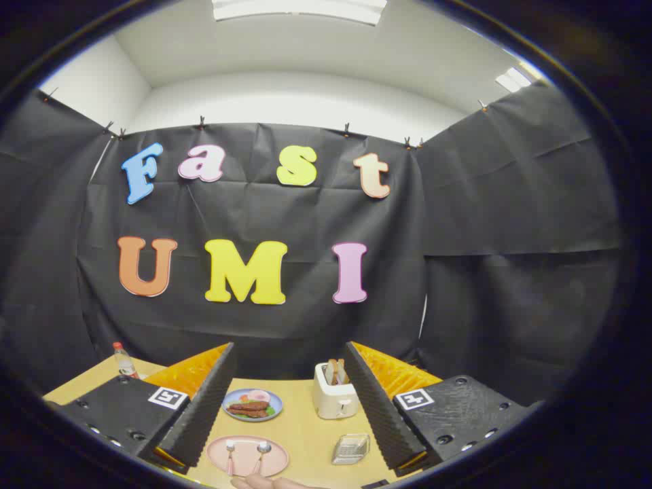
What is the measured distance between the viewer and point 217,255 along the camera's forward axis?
2.695 feet

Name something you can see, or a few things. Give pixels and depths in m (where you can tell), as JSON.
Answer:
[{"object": "light wooden desk", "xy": [303, 421]}, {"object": "pink plate", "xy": [248, 456]}, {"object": "wire cutlery holder", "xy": [350, 449]}, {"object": "cream toaster", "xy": [335, 399], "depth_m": 0.461}, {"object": "bottle", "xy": [124, 362]}]

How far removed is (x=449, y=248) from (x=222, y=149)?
119.4cm

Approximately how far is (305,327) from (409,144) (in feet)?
4.31

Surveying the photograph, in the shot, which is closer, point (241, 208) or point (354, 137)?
point (241, 208)

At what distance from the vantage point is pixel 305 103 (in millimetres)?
1037

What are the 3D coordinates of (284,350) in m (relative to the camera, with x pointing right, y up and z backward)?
(-0.170, -0.531, -0.844)

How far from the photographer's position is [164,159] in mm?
777

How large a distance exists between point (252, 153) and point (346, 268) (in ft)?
2.46

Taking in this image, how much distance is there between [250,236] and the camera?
86.8 cm

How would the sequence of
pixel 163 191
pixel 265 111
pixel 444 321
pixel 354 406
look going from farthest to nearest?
1. pixel 265 111
2. pixel 444 321
3. pixel 163 191
4. pixel 354 406

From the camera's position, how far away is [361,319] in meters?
0.97

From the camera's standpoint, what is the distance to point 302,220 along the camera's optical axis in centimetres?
94.1

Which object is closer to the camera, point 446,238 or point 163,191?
point 163,191

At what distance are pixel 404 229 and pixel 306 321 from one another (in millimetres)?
692

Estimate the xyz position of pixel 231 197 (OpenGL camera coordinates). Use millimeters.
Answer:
(-398, 234, -860)

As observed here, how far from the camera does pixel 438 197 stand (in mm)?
989

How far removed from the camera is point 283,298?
0.88 metres
